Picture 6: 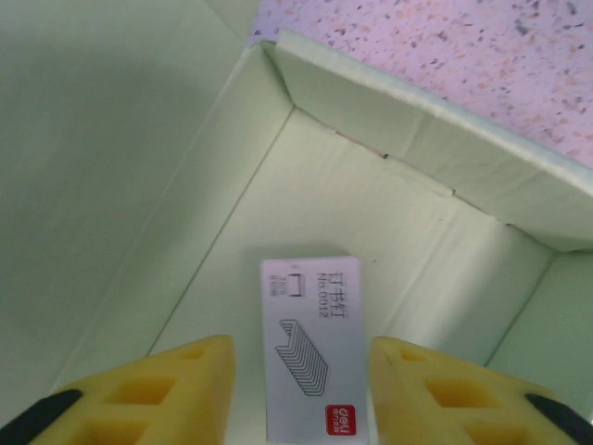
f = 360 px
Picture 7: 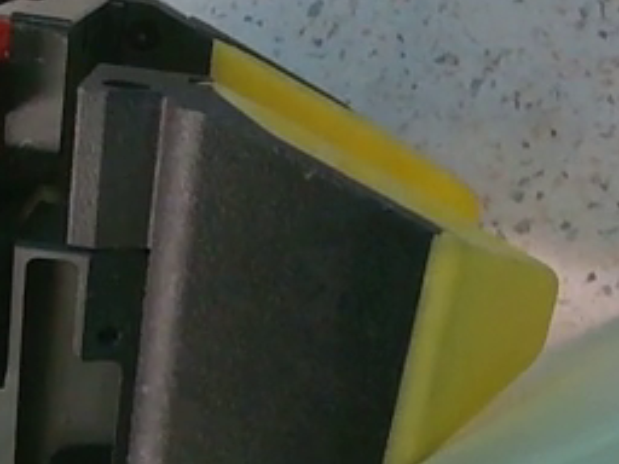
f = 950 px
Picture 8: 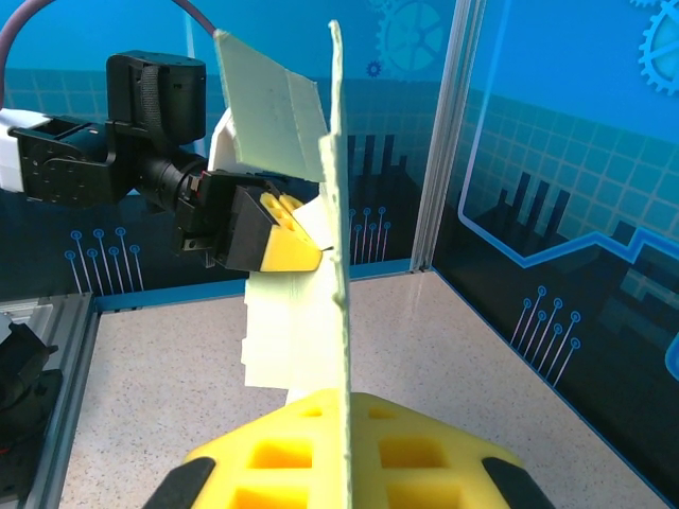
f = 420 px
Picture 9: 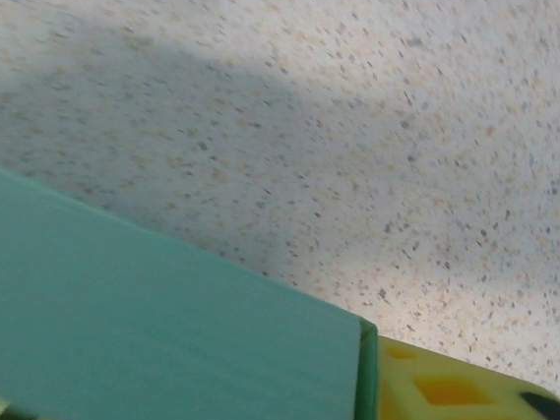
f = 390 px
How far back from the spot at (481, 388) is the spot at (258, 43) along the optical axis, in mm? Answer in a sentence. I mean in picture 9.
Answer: The range offset of the spot at (258, 43) beyond the spot at (481, 388) is 127 mm.
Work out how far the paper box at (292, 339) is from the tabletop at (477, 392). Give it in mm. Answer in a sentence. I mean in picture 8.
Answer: The distance from the paper box at (292, 339) to the tabletop at (477, 392) is 462 mm.
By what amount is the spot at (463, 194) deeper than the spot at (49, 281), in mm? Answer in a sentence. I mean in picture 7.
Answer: Seen from the camera, the spot at (463, 194) lies further off than the spot at (49, 281) by about 68 mm.
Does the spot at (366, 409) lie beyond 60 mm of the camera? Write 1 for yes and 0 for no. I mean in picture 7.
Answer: 1
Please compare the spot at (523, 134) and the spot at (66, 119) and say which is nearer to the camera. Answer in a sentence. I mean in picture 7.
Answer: Comparing the spot at (523, 134) and the spot at (66, 119), the smaller distance from the camera belongs to the spot at (66, 119).
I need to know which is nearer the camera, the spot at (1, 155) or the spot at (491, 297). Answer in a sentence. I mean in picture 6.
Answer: In the comparison between the spot at (1, 155) and the spot at (491, 297), the closer to the camera is the spot at (1, 155).
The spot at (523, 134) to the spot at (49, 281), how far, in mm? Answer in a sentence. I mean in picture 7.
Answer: Between the spot at (523, 134) and the spot at (49, 281), the distance is 124 mm.
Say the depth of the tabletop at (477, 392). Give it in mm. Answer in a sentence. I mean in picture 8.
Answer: The tabletop at (477, 392) sits 660 mm from the camera.
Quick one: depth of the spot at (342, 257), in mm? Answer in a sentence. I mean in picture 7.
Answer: The spot at (342, 257) lies at roughly 117 mm from the camera.
